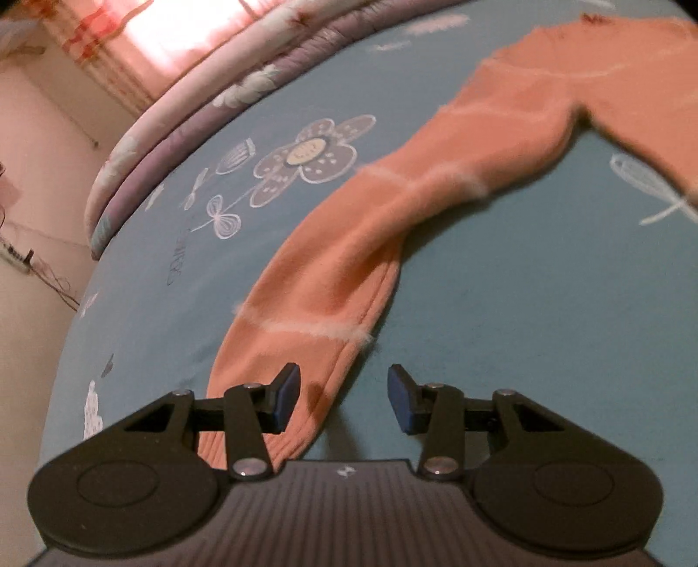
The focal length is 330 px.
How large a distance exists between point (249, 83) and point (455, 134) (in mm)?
679

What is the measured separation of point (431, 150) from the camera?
225 millimetres

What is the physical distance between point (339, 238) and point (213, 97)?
0.76 metres

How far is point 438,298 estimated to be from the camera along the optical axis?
176mm

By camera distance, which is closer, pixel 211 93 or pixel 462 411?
pixel 462 411

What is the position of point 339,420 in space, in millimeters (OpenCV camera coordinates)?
(-3, 68, 166)

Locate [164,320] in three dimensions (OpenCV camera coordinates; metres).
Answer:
(-0.201, 0.029, 0.320)

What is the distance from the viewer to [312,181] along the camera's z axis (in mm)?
315

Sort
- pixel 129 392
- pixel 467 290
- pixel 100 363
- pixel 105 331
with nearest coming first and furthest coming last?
pixel 467 290
pixel 129 392
pixel 100 363
pixel 105 331

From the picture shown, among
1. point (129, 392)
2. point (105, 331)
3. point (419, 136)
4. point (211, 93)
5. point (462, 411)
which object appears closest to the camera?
point (462, 411)

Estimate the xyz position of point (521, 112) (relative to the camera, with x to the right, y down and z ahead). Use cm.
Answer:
(14.5, -15.0, 20.8)

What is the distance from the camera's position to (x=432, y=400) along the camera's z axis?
102 mm

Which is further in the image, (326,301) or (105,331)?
(105,331)

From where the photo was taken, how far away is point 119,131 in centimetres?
173.4

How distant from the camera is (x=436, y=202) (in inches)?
7.41

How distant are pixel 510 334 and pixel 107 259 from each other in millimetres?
904

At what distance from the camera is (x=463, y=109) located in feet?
0.81

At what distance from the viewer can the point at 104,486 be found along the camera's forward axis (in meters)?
0.04

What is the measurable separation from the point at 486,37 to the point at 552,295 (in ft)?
1.52

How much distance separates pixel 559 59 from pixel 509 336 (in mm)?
338

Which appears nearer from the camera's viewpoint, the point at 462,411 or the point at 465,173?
the point at 462,411

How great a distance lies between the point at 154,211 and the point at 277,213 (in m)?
0.48

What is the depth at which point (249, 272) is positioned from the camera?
0.918ft
